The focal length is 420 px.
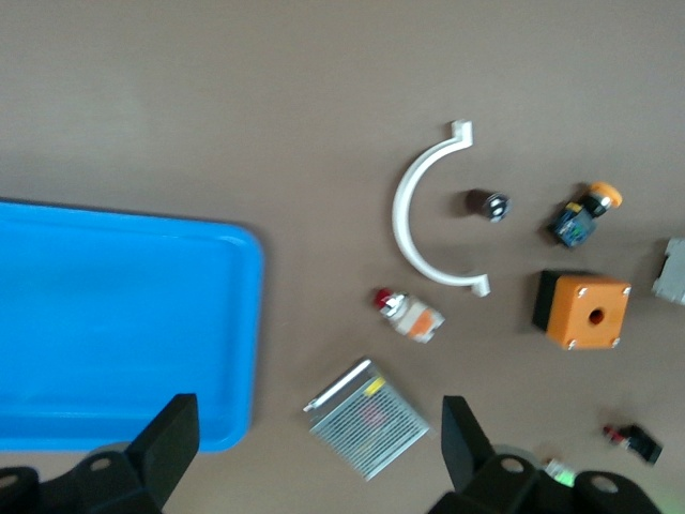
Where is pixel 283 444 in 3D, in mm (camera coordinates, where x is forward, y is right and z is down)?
(518, -79, 230)

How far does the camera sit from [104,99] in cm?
38.7

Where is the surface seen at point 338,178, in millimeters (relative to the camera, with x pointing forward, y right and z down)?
(443, -8, -89)

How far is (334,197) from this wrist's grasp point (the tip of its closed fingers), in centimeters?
31.3

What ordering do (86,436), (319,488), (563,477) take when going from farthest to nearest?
(563,477), (319,488), (86,436)

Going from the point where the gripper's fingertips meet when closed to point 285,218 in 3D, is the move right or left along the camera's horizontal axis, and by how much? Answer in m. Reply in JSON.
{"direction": "left", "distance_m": 0.055}

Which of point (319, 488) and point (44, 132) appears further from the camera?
point (319, 488)

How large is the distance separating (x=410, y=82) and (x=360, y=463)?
0.443 meters

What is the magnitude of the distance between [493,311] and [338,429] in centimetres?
23.9

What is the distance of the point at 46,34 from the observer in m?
0.367

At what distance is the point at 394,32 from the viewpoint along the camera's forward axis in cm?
41.4

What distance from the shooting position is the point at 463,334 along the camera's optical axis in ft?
1.707

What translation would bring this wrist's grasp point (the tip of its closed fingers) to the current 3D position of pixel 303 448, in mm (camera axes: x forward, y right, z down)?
(360, -44, 174)

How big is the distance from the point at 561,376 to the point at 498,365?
0.329 ft

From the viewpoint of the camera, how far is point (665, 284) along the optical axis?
538 mm

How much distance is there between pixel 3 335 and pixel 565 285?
61.1 cm

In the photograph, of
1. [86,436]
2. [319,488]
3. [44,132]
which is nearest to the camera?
[44,132]

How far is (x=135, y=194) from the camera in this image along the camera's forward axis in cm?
41.3

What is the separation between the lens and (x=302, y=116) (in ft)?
1.380

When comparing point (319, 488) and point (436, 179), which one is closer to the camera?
point (436, 179)

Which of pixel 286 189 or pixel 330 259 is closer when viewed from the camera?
pixel 286 189

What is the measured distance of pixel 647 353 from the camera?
0.579 m

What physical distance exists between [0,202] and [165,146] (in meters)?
0.152

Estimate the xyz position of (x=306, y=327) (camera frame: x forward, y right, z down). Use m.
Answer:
(0.482, -0.046, 0.076)

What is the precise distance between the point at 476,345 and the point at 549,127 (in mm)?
273

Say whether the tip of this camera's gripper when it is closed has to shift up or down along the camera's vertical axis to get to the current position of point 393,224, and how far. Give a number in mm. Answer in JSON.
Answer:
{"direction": "up", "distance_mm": 103}

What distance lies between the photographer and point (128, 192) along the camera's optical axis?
0.412m
